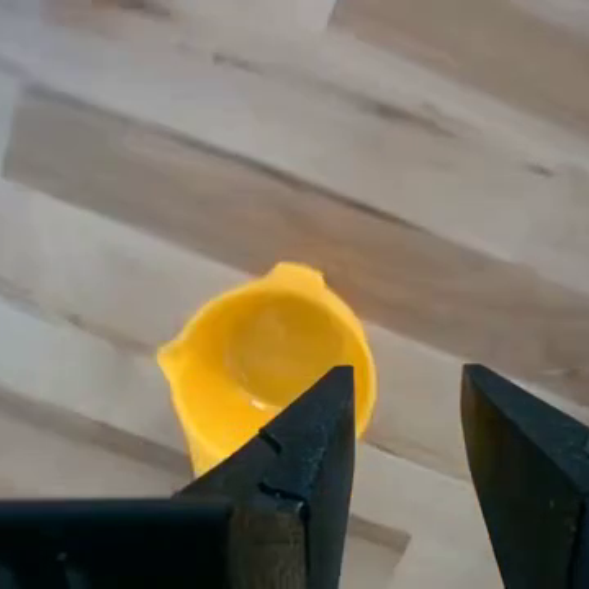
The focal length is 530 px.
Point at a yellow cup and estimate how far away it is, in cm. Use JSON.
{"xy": [275, 332], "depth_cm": 21.5}
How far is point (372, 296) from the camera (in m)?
0.22
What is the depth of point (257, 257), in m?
0.22
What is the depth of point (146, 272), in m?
0.22
